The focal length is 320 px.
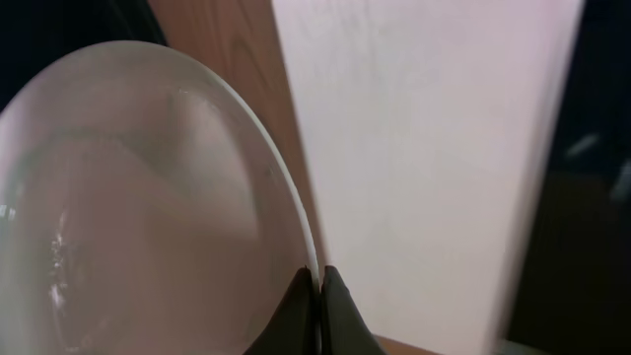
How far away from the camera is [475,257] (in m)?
0.591

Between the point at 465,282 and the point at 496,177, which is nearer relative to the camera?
the point at 496,177

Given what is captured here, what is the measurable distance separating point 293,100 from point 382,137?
0.158 metres

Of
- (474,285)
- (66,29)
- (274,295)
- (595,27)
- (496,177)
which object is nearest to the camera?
(274,295)

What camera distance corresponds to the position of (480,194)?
0.510 metres

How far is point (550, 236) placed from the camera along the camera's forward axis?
0.551m

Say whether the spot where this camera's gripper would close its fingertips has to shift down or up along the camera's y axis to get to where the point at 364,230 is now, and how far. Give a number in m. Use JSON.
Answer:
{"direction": "down", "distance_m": 0.075}

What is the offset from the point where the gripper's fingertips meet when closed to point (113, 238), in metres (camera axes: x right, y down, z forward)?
(-0.076, -0.011, 0.027)

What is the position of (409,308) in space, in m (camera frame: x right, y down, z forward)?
(0.228, 0.310, 0.748)

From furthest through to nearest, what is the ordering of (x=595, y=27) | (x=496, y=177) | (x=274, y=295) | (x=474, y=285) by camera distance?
(x=474, y=285)
(x=496, y=177)
(x=595, y=27)
(x=274, y=295)

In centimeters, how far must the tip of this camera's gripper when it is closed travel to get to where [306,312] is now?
2.8

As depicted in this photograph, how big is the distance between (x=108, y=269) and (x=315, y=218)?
56.8 cm

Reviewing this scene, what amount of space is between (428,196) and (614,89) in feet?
0.902

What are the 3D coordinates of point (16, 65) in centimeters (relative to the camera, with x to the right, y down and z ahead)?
(-19.4, -7.3, 20.8)

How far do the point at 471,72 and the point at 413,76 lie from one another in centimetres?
7.2

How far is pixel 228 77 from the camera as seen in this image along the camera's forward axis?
0.401m

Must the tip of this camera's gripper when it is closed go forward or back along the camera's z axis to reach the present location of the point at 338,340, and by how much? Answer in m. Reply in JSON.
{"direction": "back", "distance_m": 0.038}

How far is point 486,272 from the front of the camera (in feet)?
1.978

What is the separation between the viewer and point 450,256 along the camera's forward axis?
0.611m

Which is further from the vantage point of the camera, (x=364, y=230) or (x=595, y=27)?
(x=364, y=230)

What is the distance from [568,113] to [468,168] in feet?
0.467

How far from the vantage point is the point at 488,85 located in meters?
0.409

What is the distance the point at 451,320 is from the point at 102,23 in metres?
0.812

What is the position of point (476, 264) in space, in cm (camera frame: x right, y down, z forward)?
(30.9, 16.7, 60.0)

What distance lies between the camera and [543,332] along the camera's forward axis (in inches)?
28.21

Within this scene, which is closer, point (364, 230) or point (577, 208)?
point (577, 208)

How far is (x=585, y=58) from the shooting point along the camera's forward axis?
1.257 feet
